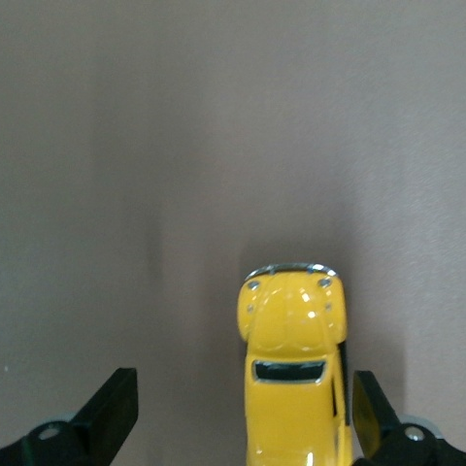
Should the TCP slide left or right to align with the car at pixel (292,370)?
right

